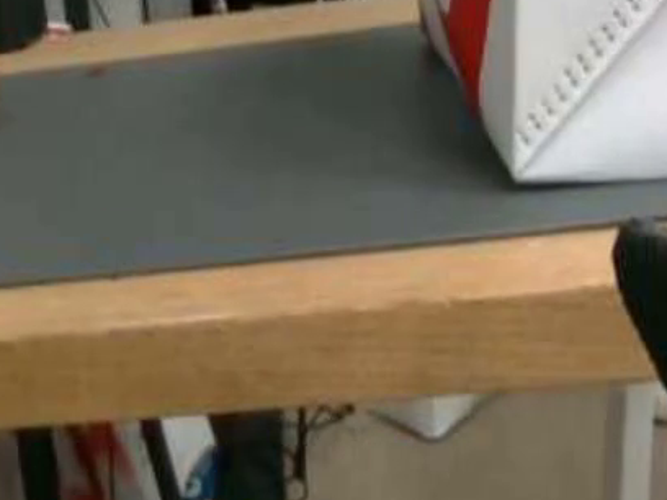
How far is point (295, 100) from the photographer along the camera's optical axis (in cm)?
41.7

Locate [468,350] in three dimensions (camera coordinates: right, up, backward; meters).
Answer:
(0.032, -0.018, -0.204)

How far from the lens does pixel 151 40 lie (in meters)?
0.720

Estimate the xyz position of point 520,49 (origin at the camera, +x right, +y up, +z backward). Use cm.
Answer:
(5.7, 4.7, -25.4)

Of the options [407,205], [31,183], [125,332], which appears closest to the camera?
[125,332]

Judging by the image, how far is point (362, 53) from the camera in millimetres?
529

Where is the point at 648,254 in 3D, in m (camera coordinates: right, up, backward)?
(0.044, 0.000, -0.121)

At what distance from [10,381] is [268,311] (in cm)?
7.2

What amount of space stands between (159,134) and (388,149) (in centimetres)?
12.4

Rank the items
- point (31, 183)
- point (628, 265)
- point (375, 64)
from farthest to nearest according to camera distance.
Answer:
point (375, 64), point (31, 183), point (628, 265)

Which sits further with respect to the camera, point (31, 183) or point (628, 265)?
point (31, 183)

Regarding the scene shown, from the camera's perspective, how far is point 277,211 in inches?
10.43

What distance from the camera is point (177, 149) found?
352 millimetres

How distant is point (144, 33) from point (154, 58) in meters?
0.193

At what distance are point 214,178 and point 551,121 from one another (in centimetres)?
12.3

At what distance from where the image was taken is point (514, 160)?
260 mm

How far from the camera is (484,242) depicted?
0.231 m

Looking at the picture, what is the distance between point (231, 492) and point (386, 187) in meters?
1.281

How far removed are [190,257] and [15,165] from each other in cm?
16.2

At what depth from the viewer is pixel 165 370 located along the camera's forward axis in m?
0.205

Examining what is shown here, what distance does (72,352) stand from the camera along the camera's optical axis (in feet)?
0.665
